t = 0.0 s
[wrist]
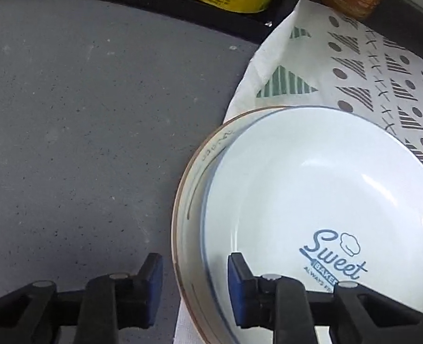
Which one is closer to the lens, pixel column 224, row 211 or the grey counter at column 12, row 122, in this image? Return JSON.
{"result": "pixel column 224, row 211"}
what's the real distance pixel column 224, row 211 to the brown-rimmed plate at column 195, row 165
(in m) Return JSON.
{"result_m": 0.031}
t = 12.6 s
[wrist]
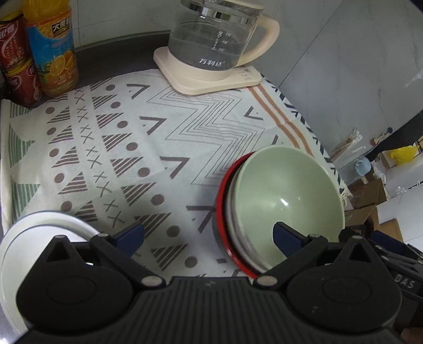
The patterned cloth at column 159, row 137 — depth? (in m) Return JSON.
{"result_m": 0.291}
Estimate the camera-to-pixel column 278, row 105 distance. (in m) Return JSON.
{"result_m": 0.418}
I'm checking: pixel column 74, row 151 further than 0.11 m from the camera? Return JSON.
{"result": true}
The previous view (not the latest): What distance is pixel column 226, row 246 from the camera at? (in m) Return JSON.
{"result_m": 0.180}
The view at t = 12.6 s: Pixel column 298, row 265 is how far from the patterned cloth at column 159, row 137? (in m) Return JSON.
{"result_m": 0.269}
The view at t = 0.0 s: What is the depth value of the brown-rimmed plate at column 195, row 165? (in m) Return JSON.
{"result_m": 0.197}
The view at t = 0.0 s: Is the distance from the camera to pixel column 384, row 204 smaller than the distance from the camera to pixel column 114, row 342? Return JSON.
{"result": false}
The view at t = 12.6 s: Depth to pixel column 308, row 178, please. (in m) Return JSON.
{"result_m": 0.235}
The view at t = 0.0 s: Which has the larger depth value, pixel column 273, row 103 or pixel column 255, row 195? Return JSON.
{"result": "pixel column 273, row 103"}
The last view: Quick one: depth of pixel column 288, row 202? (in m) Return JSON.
{"result_m": 0.248}
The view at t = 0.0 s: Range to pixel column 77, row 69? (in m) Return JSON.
{"result_m": 0.250}
